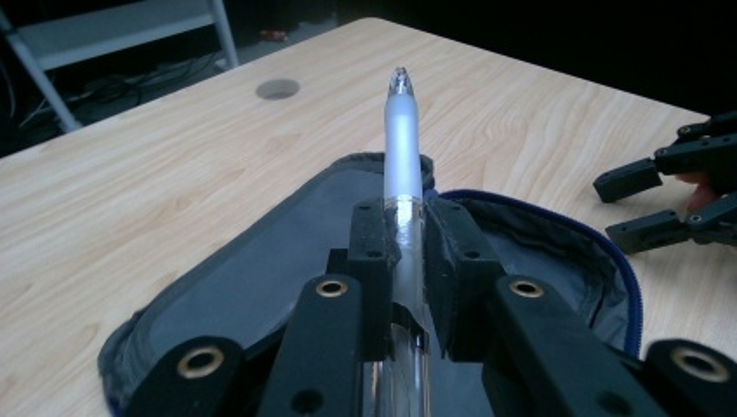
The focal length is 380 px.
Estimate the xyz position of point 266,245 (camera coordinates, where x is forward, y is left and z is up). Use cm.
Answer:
(24.4, 6.6, -2.4)

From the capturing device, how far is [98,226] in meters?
0.283

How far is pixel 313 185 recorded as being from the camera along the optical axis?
0.287 m

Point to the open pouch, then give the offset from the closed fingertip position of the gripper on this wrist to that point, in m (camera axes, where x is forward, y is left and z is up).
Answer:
[261, 278], offset (0.107, 0.072, -0.033)

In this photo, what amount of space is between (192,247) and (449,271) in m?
0.236

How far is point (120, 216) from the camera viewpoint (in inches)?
11.44

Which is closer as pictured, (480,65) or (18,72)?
(480,65)

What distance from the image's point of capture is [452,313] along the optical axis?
0.079 m

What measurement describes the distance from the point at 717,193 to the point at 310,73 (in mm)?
402

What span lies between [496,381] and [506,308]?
0.016 meters

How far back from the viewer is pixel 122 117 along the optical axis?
393 mm

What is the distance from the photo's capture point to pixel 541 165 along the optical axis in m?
0.327

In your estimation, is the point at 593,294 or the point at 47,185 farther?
the point at 47,185

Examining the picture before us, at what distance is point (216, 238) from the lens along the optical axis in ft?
0.899

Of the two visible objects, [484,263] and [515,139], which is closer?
[484,263]

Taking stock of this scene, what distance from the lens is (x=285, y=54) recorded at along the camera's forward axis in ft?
1.645

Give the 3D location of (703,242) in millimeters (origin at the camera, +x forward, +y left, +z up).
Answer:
(228, -204, -20)

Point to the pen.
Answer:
[400, 157]

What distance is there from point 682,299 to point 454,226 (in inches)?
9.11
